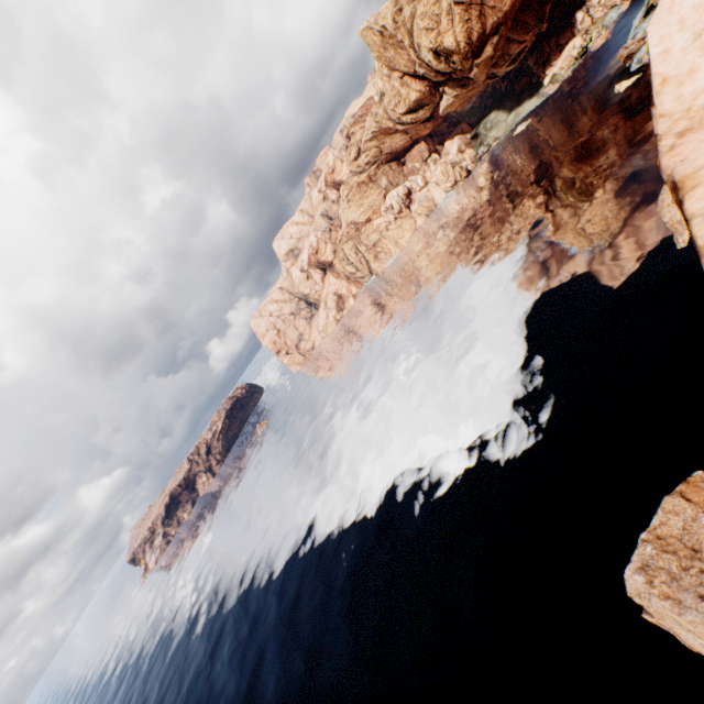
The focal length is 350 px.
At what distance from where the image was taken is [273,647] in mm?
46562

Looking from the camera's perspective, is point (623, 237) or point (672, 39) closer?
point (672, 39)

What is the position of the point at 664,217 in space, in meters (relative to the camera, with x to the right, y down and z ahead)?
(30.59, -13.17, 34.41)

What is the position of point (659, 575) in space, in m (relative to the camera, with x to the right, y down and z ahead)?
(16.34, 11.89, 18.70)

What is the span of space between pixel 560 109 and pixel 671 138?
238 ft

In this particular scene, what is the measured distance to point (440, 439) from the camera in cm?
4316

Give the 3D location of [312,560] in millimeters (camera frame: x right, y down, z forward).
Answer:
(-5665, 30239, 51062)

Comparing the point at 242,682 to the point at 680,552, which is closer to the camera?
the point at 680,552

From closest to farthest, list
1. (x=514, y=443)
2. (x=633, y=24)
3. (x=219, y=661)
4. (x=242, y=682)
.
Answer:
(x=514, y=443) < (x=242, y=682) < (x=219, y=661) < (x=633, y=24)

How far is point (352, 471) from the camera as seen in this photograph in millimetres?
56938

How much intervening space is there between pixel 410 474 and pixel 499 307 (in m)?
26.0

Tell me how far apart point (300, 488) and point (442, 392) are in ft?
125

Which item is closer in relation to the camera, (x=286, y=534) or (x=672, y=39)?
(x=672, y=39)

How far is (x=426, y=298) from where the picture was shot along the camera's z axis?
74.6 metres

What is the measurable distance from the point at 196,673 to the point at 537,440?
7057cm

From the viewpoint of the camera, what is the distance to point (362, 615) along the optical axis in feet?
121

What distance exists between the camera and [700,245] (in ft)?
65.7

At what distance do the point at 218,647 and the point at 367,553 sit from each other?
132 ft

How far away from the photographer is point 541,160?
67.1 metres

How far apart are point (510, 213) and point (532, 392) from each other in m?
42.5

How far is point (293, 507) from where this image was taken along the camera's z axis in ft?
223

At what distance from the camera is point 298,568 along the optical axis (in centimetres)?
5309

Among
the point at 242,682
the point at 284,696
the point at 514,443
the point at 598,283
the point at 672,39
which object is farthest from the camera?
the point at 242,682
